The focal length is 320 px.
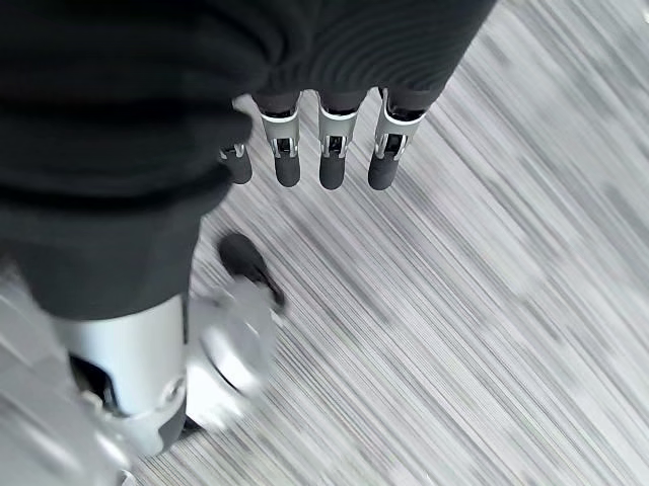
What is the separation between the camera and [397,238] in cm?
60.7

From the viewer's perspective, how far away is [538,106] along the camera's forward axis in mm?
629

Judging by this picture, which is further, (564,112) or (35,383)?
(564,112)

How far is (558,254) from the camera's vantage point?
2.080 feet

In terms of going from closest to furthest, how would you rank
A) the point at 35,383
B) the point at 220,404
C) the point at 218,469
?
the point at 35,383, the point at 220,404, the point at 218,469

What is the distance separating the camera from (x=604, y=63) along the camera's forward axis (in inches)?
25.22

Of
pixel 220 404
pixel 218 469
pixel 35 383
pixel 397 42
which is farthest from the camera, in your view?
pixel 218 469

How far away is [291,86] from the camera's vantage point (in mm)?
72

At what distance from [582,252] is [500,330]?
230 millimetres

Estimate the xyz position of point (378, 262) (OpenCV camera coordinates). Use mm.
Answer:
(131, 11, 604)

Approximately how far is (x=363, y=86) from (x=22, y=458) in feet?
0.884

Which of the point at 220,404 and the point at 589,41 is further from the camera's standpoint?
the point at 589,41

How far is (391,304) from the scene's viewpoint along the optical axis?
1.988 feet

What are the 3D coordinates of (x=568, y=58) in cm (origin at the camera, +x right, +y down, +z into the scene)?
(51.5, -39.6, 63.4)

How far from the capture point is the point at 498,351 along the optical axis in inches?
24.52

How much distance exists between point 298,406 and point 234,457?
0.145 meters

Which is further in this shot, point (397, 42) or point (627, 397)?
point (627, 397)

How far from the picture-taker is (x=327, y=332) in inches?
23.44

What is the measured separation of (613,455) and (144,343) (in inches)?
37.49

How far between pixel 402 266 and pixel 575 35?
0.585 meters

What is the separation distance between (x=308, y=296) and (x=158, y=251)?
532 millimetres

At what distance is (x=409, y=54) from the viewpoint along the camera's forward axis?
0.067m

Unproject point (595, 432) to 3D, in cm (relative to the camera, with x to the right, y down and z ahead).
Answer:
(58.1, 35.8, 64.2)
